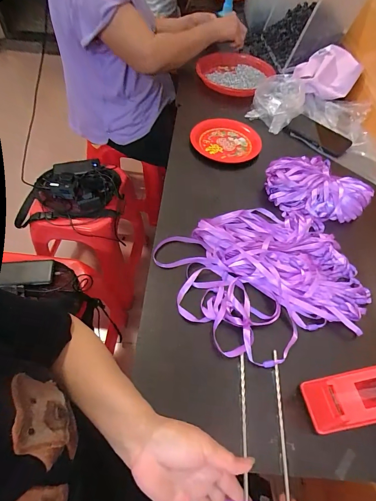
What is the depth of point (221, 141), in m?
0.700
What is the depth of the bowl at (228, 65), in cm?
93.1
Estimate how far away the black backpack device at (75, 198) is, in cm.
98.2
